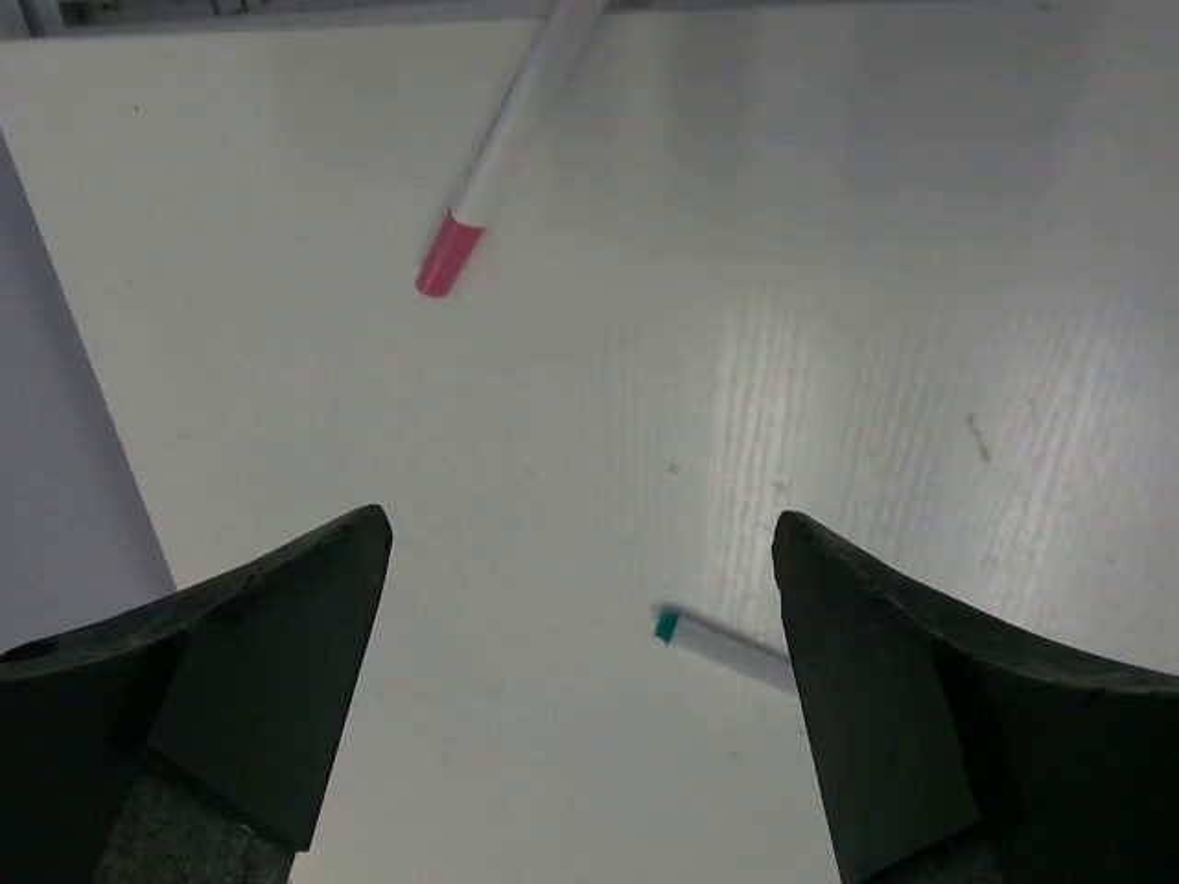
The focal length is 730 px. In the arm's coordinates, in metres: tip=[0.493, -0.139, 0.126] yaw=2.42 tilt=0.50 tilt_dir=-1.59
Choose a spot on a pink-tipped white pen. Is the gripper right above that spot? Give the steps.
Pink-tipped white pen: pixel (562, 35)
Going straight down, the gripper lands at: (696, 350)
Offset right in the image ≈ -0.042 m
Offset up in the image ≈ 0.090 m
Image right, in the arm's axes = (cos(yaw), sin(yaw)) = (cos(2.42), sin(2.42)) = (-0.751, 0.661)
Image up, in the arm's axes = (-sin(yaw), cos(yaw)) = (-0.661, -0.751)
Move = offset right × image right + offset up × image up = -0.042 × (-0.751, 0.661) + 0.090 × (-0.661, -0.751) = (-0.028, -0.095) m
Goal = tip + move = (0.493, -0.139) + (-0.028, -0.095) = (0.465, -0.234) m
Distance to move = √((-0.028)² + (-0.095)²) = 0.099 m
Lined up (within 0.02 m)? 0.099 ≥ 0.02, so no
